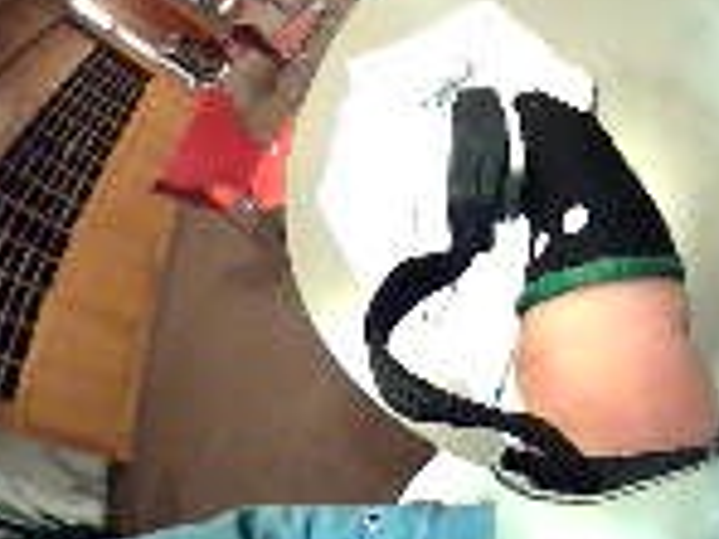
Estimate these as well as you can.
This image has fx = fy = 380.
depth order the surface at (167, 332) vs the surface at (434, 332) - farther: the surface at (167, 332)
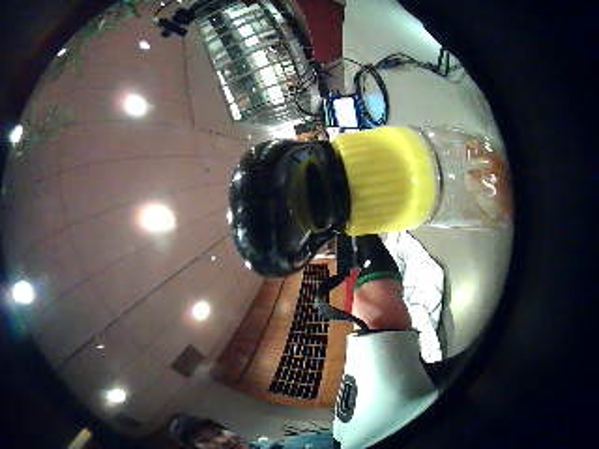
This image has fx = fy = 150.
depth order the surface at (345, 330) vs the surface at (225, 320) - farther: the surface at (225, 320)
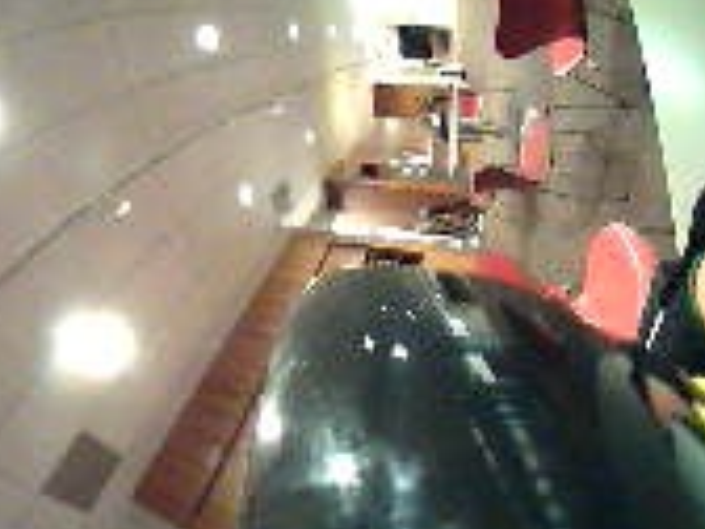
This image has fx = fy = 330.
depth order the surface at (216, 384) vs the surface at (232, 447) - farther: the surface at (216, 384)
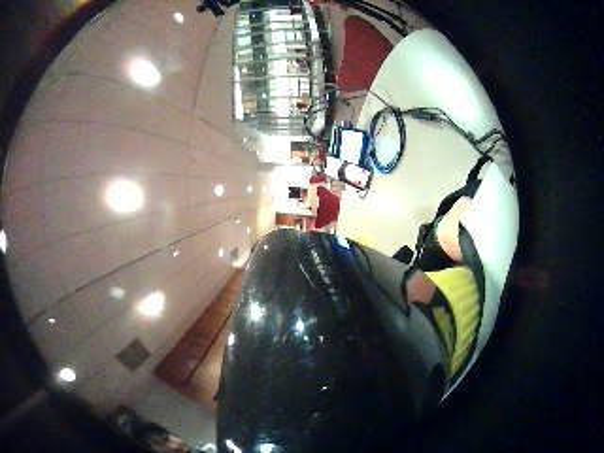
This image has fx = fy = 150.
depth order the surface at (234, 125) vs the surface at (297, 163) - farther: the surface at (297, 163)
